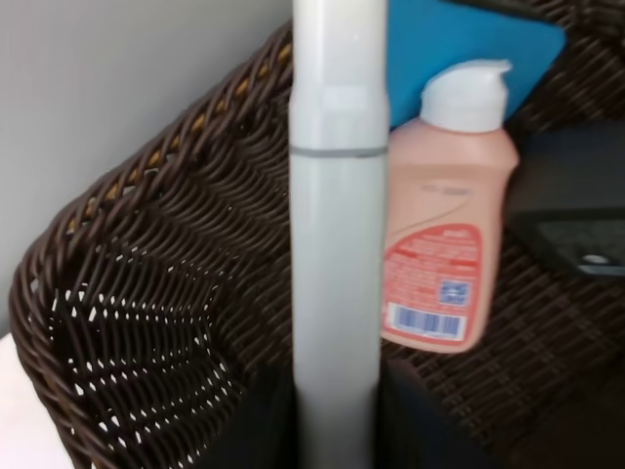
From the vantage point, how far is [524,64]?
23.0 cm

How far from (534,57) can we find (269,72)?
0.104m

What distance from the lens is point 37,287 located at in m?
0.220

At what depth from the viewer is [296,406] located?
0.113 m

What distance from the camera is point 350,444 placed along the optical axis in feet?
0.379

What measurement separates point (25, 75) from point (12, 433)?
188 millimetres

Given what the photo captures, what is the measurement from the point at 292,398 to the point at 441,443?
29mm

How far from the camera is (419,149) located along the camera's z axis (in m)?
0.210

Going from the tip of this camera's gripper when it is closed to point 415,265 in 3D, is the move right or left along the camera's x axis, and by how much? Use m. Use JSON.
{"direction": "right", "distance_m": 0.034}

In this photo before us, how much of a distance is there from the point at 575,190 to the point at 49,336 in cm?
18.9

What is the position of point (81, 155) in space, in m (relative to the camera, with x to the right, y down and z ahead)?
(-0.108, -0.038, 0.273)

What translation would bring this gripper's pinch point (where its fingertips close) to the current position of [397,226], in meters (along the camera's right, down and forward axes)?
(0.027, -0.035, 0.101)

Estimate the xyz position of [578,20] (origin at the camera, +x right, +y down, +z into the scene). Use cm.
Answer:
(11.3, -9.5, 26.0)

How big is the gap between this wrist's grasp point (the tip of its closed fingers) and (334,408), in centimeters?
1.1

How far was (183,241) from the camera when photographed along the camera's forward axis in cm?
25.4

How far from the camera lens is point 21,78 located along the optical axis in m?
0.236

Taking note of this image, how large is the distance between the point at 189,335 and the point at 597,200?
0.184m

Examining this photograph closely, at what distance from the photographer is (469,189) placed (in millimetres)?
209

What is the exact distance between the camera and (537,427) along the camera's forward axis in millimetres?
247

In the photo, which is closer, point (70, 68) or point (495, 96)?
point (495, 96)

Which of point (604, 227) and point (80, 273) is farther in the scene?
point (80, 273)

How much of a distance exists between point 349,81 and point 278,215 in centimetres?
17.6

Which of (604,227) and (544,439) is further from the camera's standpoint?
(544,439)

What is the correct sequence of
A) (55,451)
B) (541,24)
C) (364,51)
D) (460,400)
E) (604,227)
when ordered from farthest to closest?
1. (55,451)
2. (460,400)
3. (541,24)
4. (604,227)
5. (364,51)

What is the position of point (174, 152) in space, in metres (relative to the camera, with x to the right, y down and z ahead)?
(-0.051, -0.030, 0.213)

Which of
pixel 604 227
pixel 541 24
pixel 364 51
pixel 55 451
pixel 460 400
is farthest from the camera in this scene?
pixel 55 451

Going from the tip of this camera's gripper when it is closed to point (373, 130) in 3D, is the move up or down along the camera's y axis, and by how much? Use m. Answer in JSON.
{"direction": "up", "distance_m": 0.048}
